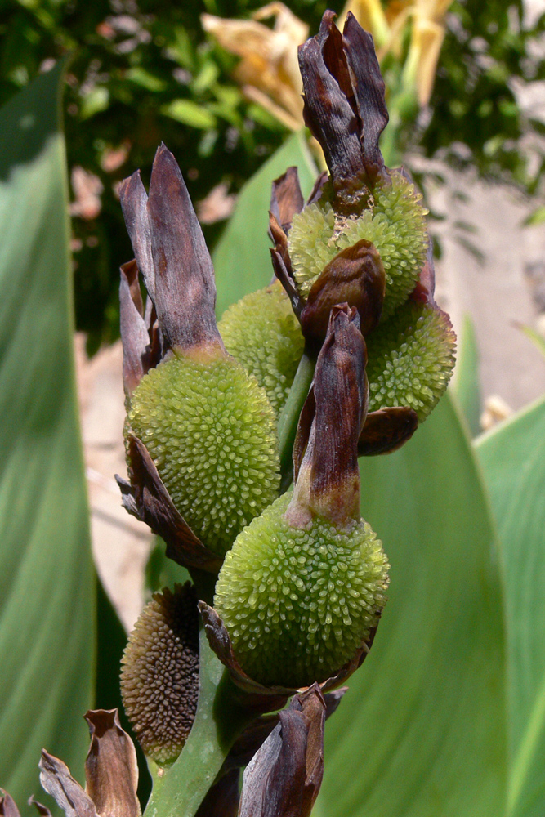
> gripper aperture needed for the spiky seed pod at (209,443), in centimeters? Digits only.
1.8
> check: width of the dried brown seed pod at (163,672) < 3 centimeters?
yep
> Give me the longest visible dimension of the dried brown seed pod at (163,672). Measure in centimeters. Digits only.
2.5
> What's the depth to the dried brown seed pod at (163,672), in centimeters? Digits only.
16.5
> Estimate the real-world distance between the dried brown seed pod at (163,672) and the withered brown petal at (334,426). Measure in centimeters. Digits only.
4.7
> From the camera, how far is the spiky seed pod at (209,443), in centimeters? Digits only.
15.6
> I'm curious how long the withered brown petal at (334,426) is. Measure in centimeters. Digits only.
2.7
